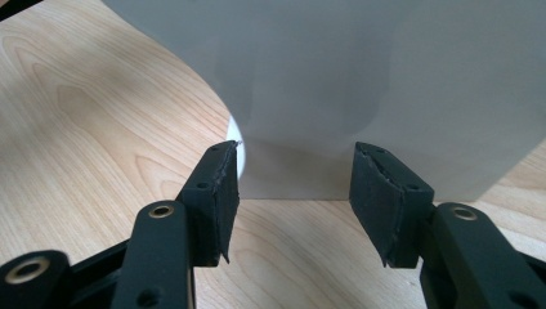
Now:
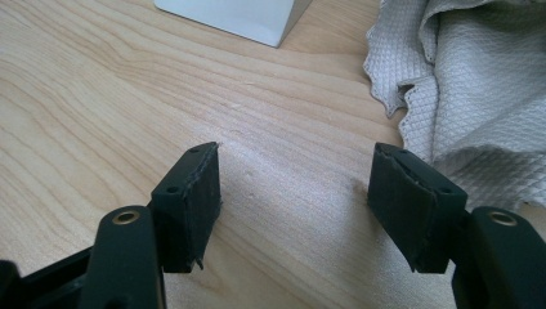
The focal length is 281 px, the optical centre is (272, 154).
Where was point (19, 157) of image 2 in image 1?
out of view
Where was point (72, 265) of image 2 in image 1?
on the gripper
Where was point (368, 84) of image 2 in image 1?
out of view
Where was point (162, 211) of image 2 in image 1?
on the gripper
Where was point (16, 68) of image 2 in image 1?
[271, 226]
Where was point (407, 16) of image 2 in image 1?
out of view
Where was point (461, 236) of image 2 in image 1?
on the gripper
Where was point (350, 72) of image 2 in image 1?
out of view
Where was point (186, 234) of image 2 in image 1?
on the gripper
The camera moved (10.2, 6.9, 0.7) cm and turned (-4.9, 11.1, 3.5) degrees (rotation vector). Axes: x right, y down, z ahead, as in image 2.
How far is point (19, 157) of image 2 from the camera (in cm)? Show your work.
Same point in image 1: out of view, so can't triangulate
Estimated depth ≈ 11.6 cm
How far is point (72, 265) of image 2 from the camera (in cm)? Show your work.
Same point in image 1: it moves with the camera, so can't triangulate
Estimated depth ≈ 6.0 cm
